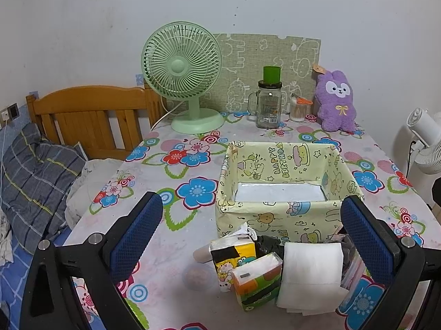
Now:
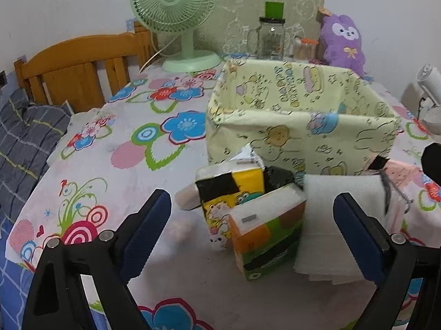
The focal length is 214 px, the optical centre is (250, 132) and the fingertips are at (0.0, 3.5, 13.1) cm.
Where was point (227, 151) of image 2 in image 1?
[231, 226]
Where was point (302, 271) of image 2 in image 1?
[282, 306]
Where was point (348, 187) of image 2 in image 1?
[315, 253]
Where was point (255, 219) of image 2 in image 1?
[248, 276]
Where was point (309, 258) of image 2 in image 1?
[286, 297]
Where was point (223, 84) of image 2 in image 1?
[227, 171]
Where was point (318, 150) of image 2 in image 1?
[296, 224]
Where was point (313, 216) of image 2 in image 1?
[289, 271]
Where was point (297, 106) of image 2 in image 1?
[288, 177]
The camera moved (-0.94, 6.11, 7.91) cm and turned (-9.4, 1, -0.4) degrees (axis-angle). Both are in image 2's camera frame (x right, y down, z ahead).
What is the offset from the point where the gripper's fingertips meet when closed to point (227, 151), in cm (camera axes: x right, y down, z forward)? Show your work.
Match in image 1: (231, 226)
Lens distortion: too large to triangulate
Depth by eye ~ 20.0 cm
Right of the camera = (x - centre x) * depth / focal length = (227 - 250) * 20.0 / 214 = -2.1 cm
Down from the camera = (y - centre y) * depth / focal length = (151 - 132) * 20.0 / 214 = 1.8 cm
From the fingertips = (right, down, depth) - fingertips = (-2.1, 1.8, 20.0) - (0.0, 3.5, 13.1) = (-2.1, -1.7, 6.9) cm
Would the fingertips close on that exact spot? no
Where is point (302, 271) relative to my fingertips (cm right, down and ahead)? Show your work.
Match in image 1: (282, 306)
Lens distortion: large, but it has little effect on this depth
With the camera's turn undone = (282, 306) rotated by (9.4, -1, 0.4) degrees = (274, 254)
Shift in x = 274 - 302 = -28 px
Pixels from centre = 274 - 250 = 24 px
Depth = (focal length * move right - pixels from centre * move ahead) / shift = (214 * (-0.94) - 24 * 7.91) / (-28) = (-201.16 - 189.84) / (-28) = -391 / (-28) = 14.0 cm
Right of the camera ~ 4.1 cm
Down from the camera ~ 11.1 cm
From the fingertips = (right, down, depth) - fingertips = (4.1, 11.1, 14.0) - (0.0, 3.5, 13.1) = (4.1, 7.6, 0.9) cm
Would the fingertips close on that exact spot? no
